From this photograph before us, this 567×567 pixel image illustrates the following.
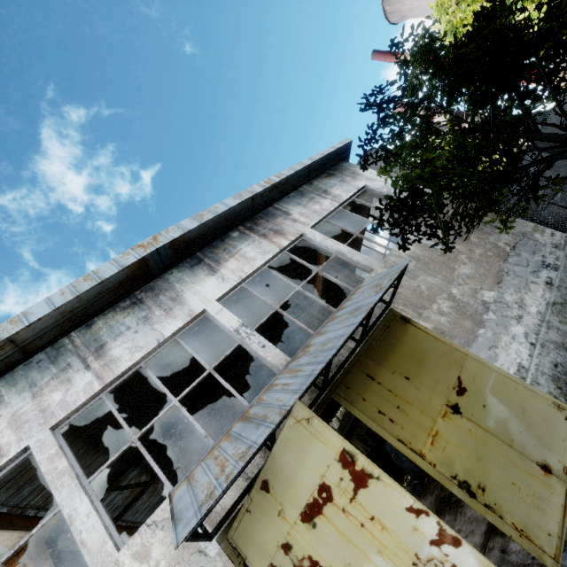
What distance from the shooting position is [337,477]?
3205 mm

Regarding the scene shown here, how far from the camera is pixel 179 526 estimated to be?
341cm

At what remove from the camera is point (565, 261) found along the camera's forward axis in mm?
8305

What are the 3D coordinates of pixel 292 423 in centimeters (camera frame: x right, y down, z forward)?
(11, 172, 348)

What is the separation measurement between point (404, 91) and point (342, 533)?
947 cm

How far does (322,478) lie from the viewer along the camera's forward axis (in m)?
3.31

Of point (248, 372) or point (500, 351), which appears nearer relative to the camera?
point (500, 351)

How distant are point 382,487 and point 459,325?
520 cm

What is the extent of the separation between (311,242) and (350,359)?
14.0 feet

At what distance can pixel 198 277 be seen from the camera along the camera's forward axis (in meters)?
8.03

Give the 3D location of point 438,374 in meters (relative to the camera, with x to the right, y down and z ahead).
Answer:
(3.29, 1.92, 6.01)

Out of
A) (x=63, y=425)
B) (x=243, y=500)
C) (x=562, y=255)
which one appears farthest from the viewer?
(x=562, y=255)

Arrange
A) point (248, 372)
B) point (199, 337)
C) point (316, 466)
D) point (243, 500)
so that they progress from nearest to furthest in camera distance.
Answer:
point (316, 466)
point (243, 500)
point (199, 337)
point (248, 372)

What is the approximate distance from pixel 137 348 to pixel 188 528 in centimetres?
422

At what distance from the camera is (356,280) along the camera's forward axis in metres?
12.3

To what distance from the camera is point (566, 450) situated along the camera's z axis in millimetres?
5035

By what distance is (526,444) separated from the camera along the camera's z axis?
5109 mm

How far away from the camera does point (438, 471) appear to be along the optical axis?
4844mm

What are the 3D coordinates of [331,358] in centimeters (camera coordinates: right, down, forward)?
(80, 124, 468)

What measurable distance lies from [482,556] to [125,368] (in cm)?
643

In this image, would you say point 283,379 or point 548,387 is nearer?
point 283,379

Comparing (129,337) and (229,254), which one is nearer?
(129,337)

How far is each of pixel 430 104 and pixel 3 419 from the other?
35.9ft
